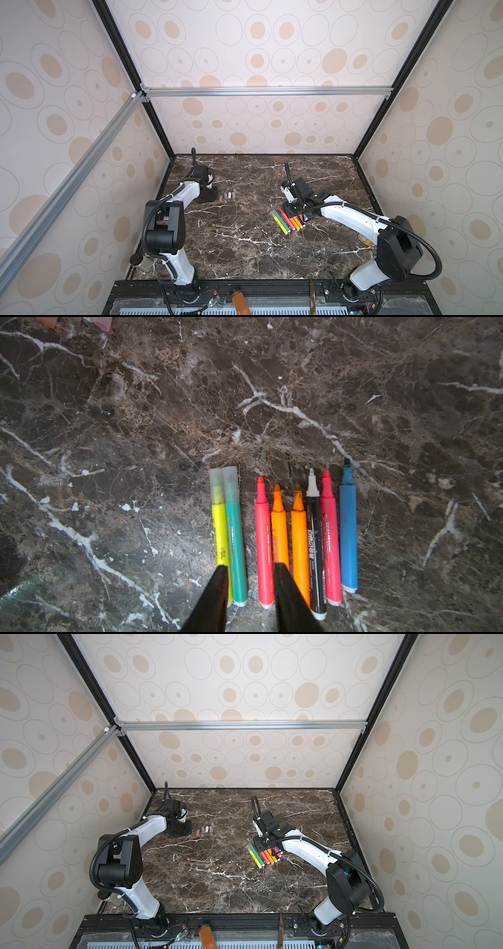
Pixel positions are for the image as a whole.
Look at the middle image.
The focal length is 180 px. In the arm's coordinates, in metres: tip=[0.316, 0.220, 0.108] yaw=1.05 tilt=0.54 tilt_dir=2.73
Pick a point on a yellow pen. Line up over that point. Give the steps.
Yellow pen: at (220, 530)
Going straight down, the gripper lands at: (257, 533)
Error right in the image ≈ -0.037 m
Error up in the image ≈ 0.002 m
Image right, in the arm's axes = (cos(yaw), sin(yaw)) = (cos(1.05), sin(1.05)) = (0.498, 0.867)
Image up, in the arm's axes = (-sin(yaw), cos(yaw)) = (-0.867, 0.498)
Move = error right × image right + error up × image up = -0.037 × (0.498, 0.867) + 0.002 × (-0.867, 0.498) = (-0.020, -0.031) m
Target = tip + move = (0.316, 0.220) + (-0.020, -0.031) = (0.296, 0.189) m
Length of the move = √((-0.020)² + (-0.031)²) = 0.037 m
Already lined up (within 0.02 m)? 0.037 ≥ 0.02, so no
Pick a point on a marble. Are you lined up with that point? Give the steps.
Marble: at (381, 399)
Going straight down, the gripper lands at: (257, 533)
Error right in the image ≈ 0.133 m
Error up in the image ≈ 0.132 m
Image right, in the arm's axes = (cos(yaw), sin(yaw)) = (cos(1.05), sin(1.05)) = (0.498, 0.867)
Image up, in the arm's axes = (-sin(yaw), cos(yaw)) = (-0.867, 0.498)
Move = error right × image right + error up × image up = 0.133 × (0.498, 0.867) + 0.132 × (-0.867, 0.498) = (-0.048, 0.181) m
Target = tip + move = (0.316, 0.220) + (-0.048, 0.181) = (0.268, 0.401) m
Length of the move = √((-0.048)² + 0.181²) = 0.187 m
Lined up (within 0.02 m)? 0.187 ≥ 0.02, so no
